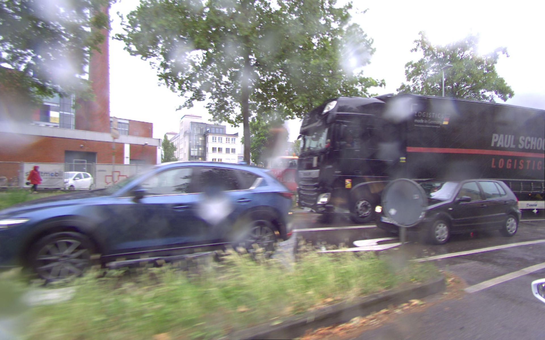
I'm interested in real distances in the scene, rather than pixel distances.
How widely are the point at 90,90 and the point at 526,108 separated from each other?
20672 millimetres

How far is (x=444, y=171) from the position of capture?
30.9 ft

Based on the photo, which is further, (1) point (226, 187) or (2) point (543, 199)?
(2) point (543, 199)

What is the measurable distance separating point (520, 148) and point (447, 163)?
3700mm

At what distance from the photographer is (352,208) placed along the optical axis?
8419 millimetres

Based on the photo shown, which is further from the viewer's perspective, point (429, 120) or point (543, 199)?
point (543, 199)

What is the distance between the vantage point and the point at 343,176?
323 inches

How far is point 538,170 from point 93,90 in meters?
21.3

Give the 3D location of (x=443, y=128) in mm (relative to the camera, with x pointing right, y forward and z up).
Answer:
(5578, 9228, 1389)

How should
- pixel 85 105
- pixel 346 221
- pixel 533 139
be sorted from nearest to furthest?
pixel 346 221 < pixel 533 139 < pixel 85 105

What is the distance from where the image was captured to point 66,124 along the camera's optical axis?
2528cm

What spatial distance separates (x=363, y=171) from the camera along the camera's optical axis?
27.0 ft

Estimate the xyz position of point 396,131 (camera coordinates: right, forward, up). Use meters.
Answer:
(4.01, 9.16, 1.30)

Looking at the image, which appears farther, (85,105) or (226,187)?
(85,105)

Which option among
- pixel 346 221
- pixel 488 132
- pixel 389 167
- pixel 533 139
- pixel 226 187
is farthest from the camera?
pixel 533 139

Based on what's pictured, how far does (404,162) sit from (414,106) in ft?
5.90

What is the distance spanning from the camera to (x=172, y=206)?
4094mm

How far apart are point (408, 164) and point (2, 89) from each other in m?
21.3

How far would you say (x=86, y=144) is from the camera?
26.5 meters

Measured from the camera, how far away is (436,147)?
9.36 m

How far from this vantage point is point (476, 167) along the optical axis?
9869 mm

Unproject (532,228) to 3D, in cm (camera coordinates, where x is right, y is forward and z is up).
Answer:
(1024, 1110, -215)

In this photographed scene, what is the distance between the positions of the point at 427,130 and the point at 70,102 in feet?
60.3
